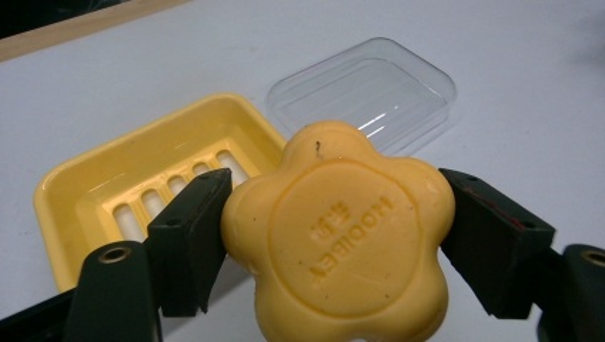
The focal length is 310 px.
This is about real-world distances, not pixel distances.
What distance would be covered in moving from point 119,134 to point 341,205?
0.743 ft

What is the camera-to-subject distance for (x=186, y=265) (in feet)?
0.210

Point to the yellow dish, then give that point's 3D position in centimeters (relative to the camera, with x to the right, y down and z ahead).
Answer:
(153,193), at (-9.4, 1.4, 19.4)

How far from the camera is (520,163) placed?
214 millimetres

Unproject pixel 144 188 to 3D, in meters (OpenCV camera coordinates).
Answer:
(-0.099, 0.011, 0.193)

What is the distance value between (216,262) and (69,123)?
237 millimetres

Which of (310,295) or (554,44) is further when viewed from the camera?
(554,44)

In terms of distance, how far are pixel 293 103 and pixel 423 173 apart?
18.8 cm

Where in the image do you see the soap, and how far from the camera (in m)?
[340, 231], 0.065 m

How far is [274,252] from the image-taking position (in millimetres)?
65

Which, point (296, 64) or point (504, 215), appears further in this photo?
point (296, 64)

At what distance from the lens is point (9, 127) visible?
23.8 cm

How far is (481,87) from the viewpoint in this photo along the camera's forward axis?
25.9cm

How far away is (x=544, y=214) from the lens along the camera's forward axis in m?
0.192

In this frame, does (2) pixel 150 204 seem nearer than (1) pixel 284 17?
Yes

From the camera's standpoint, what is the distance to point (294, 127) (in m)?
0.234

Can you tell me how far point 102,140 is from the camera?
23.0 cm

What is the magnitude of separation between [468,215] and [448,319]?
0.361ft

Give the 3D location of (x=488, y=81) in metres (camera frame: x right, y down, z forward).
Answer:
(0.159, -0.077, 0.264)
